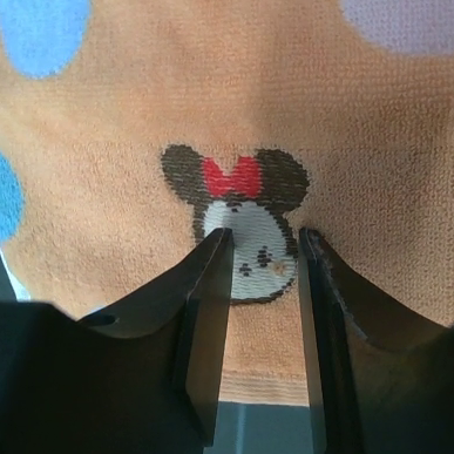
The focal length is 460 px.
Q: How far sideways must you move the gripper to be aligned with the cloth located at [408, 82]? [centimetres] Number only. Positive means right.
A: 4.0
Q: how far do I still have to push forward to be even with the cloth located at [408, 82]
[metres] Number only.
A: 0.019
